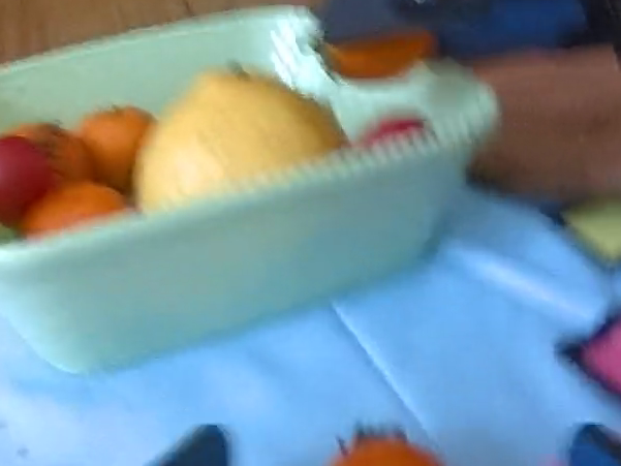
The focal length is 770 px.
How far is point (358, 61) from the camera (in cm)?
21.2
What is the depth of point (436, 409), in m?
0.193
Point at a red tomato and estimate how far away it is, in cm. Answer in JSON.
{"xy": [8, 178], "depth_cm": 21.3}
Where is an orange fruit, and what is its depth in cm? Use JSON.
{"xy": [83, 200], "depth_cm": 21.5}
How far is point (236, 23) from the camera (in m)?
0.323
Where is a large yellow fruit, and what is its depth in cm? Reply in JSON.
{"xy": [233, 130], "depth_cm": 20.1}
